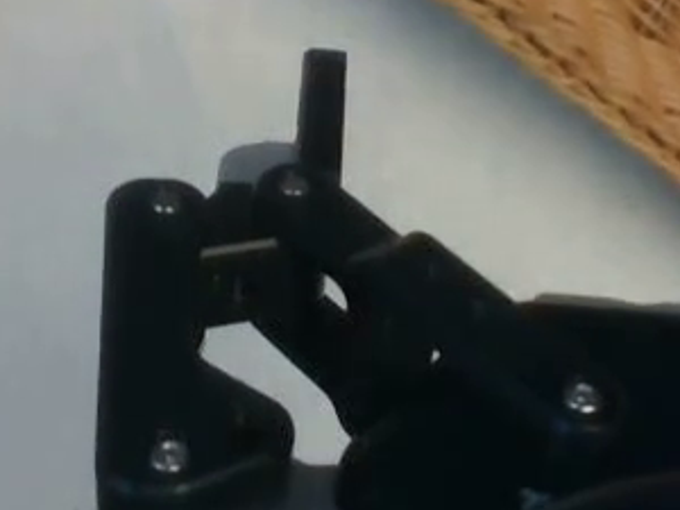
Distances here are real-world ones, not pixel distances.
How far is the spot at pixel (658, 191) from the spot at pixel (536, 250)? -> roughly 4.9 cm
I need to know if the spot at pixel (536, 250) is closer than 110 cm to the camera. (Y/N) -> Y
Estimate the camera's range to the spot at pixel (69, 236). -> roughly 49.0 cm
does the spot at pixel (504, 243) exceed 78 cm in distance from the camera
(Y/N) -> N
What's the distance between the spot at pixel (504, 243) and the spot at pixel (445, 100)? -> roughly 5.9 cm
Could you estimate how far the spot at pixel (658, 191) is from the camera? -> roughly 49.6 cm
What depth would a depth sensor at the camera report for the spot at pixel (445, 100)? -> roughly 47.7 cm
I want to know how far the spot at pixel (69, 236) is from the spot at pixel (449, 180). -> roughly 13.5 cm
